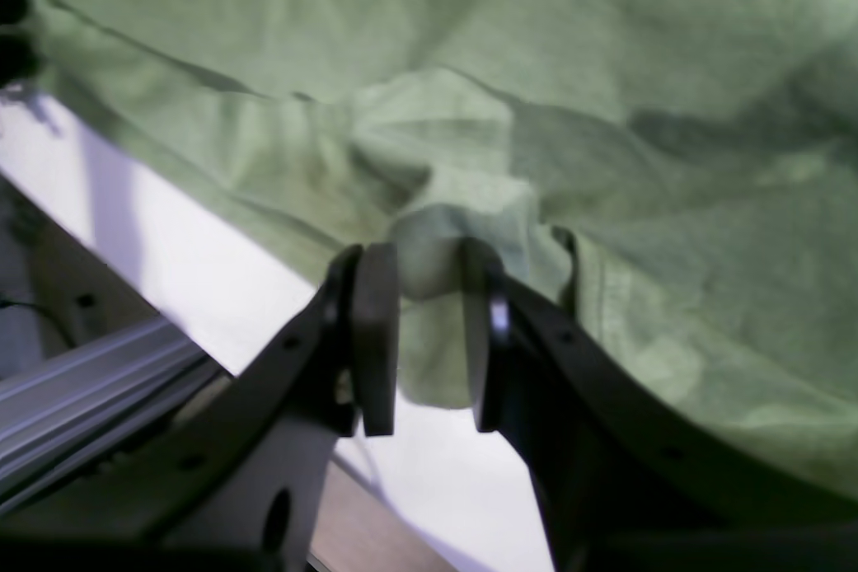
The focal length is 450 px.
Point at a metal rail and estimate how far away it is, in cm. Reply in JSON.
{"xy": [36, 429], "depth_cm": 30.7}
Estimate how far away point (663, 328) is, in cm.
13.4
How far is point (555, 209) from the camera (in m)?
0.136
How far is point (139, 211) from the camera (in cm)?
27.1
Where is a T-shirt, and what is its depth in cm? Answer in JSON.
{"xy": [639, 205], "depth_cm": 12.8}
